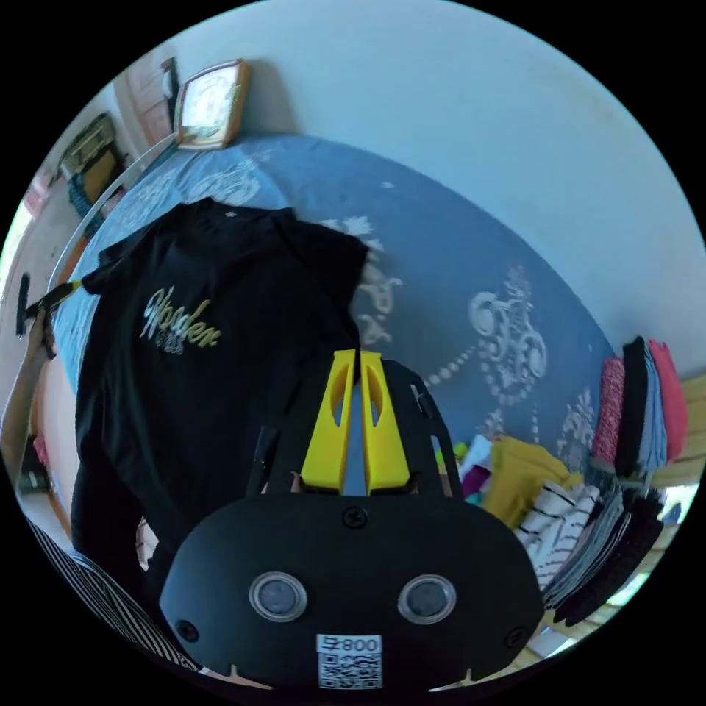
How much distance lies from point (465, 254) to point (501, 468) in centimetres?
45.5

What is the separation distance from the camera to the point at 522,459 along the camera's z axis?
211 mm

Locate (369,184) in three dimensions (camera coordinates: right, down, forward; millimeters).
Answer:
(33, -452, 426)

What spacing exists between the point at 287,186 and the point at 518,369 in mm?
721

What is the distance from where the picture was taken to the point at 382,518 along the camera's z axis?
0.145ft

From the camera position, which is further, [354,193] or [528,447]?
[354,193]

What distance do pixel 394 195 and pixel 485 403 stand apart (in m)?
0.537

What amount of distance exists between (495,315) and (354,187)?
46.7 cm

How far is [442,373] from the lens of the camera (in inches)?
14.37

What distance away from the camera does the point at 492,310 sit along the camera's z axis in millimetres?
401

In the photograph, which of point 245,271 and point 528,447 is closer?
point 528,447

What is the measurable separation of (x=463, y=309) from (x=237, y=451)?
1.689 feet

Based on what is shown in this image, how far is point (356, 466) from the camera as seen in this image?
320 mm

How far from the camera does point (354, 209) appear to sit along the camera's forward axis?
40.7cm

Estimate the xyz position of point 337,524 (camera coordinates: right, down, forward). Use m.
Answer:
(-0.005, 0.043, 0.042)

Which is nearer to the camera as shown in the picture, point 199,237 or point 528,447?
point 528,447

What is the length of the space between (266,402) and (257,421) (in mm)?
37

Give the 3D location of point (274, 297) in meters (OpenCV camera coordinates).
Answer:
(-0.150, -0.111, 0.350)

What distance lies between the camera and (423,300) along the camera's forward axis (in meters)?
0.387

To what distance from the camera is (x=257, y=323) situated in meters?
0.341

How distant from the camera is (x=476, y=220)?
44.8 cm
